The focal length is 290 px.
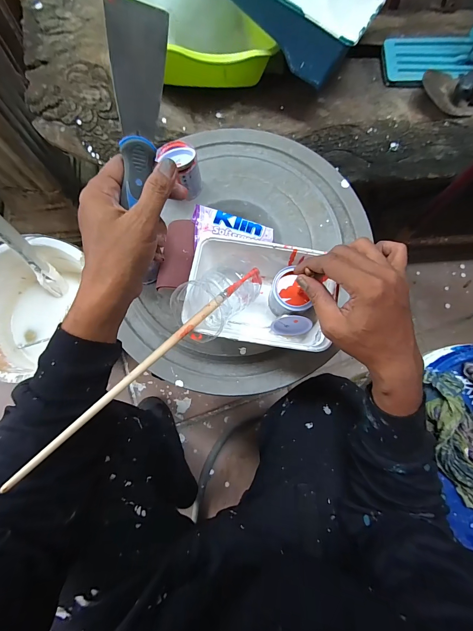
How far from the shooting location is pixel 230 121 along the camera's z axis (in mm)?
565

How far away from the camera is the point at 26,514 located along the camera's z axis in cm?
23.8

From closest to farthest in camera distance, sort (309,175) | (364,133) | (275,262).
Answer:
1. (275,262)
2. (309,175)
3. (364,133)

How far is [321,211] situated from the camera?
44.5cm

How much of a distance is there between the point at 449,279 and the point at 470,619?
2.771ft

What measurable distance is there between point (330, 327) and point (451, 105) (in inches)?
22.94

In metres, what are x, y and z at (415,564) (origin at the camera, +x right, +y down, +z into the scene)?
(0.161, 0.223, 0.262)

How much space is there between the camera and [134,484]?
362 millimetres

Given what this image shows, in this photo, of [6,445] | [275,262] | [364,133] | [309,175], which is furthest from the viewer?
[364,133]

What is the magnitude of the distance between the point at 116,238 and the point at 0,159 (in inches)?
23.89

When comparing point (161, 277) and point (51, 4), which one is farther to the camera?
point (51, 4)

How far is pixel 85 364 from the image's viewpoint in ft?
0.844

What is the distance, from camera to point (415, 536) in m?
0.277

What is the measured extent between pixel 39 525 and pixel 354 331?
320 mm

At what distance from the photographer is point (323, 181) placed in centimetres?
46.9

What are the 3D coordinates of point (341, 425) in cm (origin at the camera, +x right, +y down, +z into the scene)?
(14.8, 15.5, 41.0)

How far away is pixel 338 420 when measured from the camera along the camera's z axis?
16.36 inches

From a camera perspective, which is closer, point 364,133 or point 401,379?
point 401,379

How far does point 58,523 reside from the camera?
255mm

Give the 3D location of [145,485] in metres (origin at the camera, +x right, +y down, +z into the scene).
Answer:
(-0.120, 0.223, 0.380)

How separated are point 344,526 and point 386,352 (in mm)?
250

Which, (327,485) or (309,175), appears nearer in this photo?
(327,485)

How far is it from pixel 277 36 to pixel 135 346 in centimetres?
54.1
